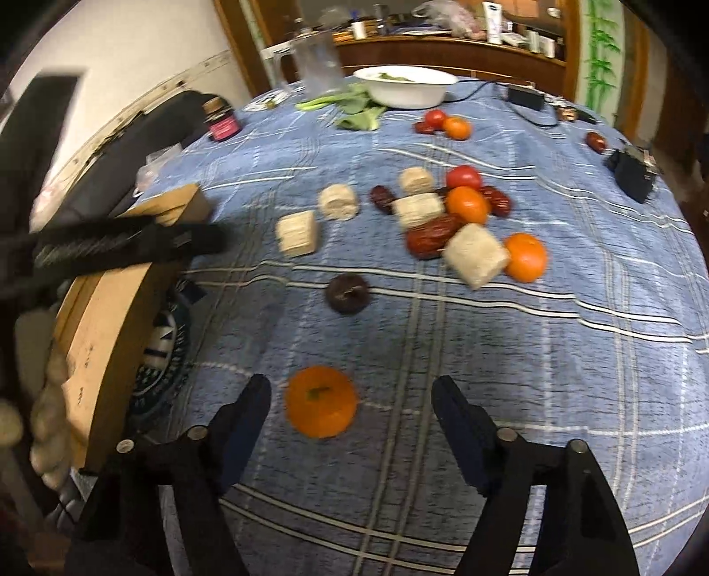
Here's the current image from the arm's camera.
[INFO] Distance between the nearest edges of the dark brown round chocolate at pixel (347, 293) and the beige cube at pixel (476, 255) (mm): 49
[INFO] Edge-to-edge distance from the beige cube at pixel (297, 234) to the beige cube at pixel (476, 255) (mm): 91
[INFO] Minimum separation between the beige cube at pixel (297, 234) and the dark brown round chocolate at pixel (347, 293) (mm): 41
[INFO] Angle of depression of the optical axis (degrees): 55
